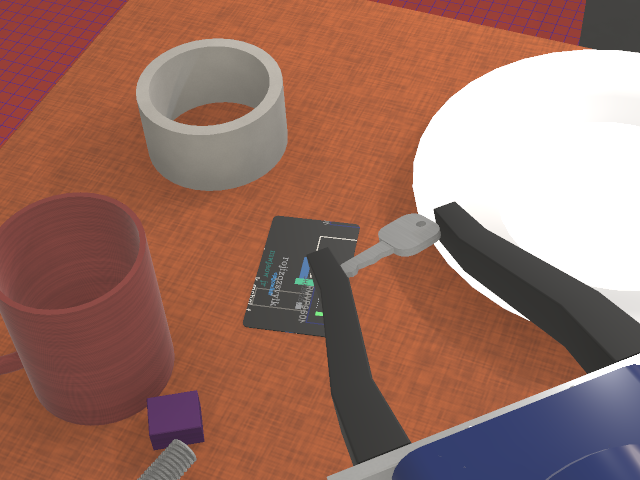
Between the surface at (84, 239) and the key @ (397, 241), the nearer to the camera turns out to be the key @ (397, 241).
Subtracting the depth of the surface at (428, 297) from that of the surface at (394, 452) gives -30.7 cm.
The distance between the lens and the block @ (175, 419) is 56.2 cm.
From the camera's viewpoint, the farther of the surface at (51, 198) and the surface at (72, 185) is the surface at (72, 185).
